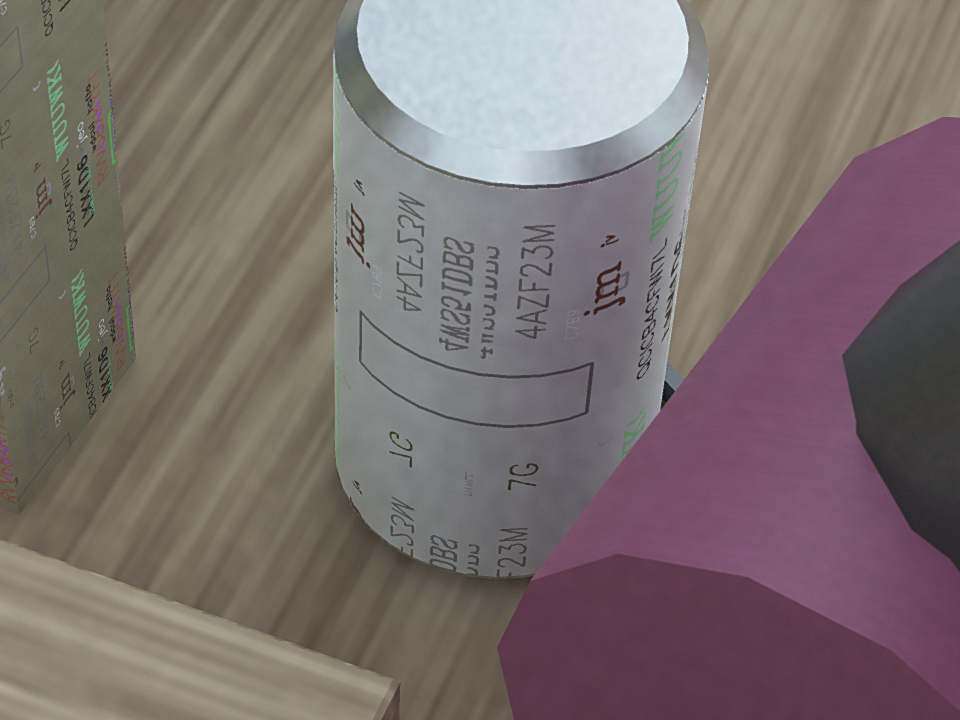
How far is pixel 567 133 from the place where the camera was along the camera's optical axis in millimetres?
447

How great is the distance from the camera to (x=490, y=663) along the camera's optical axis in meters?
0.524

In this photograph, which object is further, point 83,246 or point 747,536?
point 83,246

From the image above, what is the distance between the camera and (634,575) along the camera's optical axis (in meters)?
0.370

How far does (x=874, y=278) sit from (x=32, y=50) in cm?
16.3

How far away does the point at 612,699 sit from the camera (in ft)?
1.295

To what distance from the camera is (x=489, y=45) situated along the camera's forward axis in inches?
18.12

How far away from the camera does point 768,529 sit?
0.361m

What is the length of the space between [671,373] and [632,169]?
12.2 cm

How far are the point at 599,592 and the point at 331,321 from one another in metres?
0.212

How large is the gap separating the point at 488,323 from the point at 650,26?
2.35 inches

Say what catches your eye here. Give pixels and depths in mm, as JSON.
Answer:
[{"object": "can", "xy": [504, 260], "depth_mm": 459}]

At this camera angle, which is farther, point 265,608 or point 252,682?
point 265,608

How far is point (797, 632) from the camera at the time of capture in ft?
1.172

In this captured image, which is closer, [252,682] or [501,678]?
[252,682]

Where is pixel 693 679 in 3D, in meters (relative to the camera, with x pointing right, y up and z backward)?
(0.031, -0.046, -0.379)

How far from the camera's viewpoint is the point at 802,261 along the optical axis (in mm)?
417

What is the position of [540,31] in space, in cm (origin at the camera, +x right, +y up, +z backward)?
(1.1, 5.7, -46.3)
